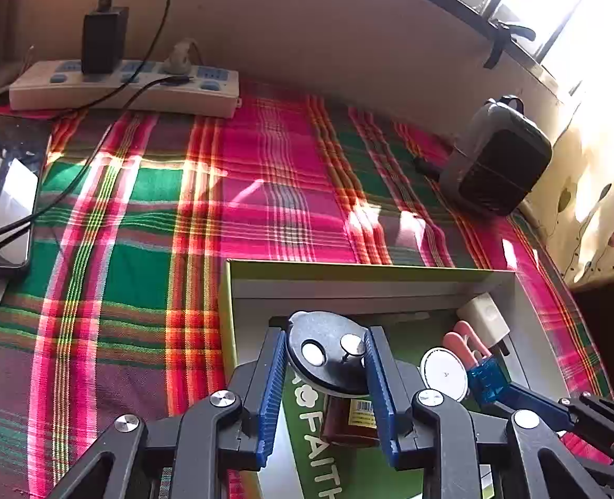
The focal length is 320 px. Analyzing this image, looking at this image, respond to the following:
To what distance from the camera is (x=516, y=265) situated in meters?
0.327

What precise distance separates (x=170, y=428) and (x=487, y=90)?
570mm

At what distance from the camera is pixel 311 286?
0.590 ft

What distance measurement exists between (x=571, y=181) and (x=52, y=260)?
2.369 feet

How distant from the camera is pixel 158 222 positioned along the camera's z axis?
190 mm

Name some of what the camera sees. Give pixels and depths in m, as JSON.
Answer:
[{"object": "grey round disc", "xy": [328, 359], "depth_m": 0.114}]

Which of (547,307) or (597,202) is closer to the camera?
(547,307)

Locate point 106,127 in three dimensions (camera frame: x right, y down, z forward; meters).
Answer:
(-0.178, -0.107, 0.230)

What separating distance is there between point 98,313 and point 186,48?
278 mm

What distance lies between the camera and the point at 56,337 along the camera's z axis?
0.124 metres

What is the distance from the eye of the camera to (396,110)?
0.448 metres

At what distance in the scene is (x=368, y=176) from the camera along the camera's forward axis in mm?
319

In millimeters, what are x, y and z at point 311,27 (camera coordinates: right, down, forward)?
(2, -283, 342)

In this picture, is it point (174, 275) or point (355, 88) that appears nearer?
point (174, 275)

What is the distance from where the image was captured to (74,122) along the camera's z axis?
0.723ft

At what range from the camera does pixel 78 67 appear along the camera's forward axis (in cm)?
23.5

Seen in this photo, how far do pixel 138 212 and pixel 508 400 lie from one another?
0.267m
